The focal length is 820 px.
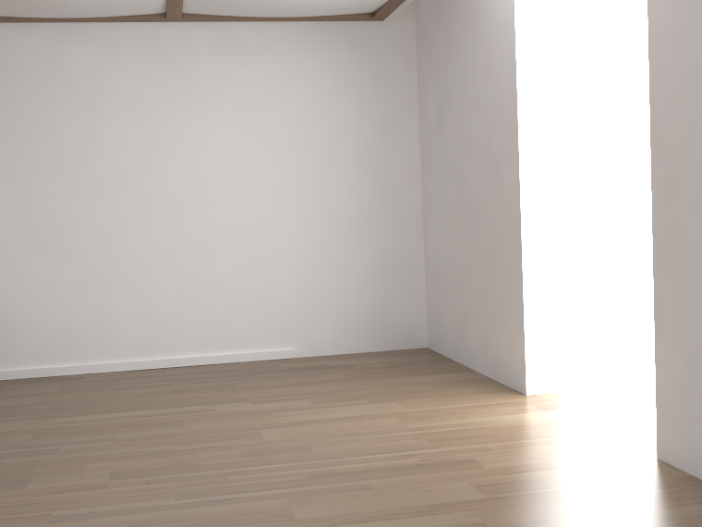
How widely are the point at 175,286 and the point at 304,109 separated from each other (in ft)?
5.11

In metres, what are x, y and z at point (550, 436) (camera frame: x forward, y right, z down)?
(3.70, 0.88, 0.77)

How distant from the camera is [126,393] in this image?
4.92 meters

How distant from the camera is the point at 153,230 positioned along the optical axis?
5674 mm

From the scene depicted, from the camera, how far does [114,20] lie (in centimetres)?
531

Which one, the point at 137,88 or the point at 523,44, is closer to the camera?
the point at 523,44

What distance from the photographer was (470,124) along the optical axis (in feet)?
16.7

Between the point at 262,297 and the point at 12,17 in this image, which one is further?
the point at 262,297

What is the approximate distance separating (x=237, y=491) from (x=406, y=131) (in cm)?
358

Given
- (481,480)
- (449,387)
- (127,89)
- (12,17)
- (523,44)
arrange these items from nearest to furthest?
(481,480) < (523,44) < (449,387) < (12,17) < (127,89)

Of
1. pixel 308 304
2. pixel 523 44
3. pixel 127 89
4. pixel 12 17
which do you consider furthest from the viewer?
pixel 308 304

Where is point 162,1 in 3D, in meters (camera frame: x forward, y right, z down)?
(4.93, -1.15, -1.60)

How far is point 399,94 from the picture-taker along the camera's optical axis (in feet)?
19.7

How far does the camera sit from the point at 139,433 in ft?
13.1

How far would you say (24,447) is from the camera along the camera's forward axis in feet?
12.5

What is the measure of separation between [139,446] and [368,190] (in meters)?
2.86

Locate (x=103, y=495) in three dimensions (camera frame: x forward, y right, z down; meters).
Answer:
(3.09, -0.95, 0.89)

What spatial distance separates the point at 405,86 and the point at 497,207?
1664 mm

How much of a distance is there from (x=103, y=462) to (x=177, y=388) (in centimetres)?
150

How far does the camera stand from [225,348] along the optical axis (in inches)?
229

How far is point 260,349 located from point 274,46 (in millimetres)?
2166

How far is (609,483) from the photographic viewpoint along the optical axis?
10.1 ft

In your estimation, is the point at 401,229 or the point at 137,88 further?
the point at 401,229
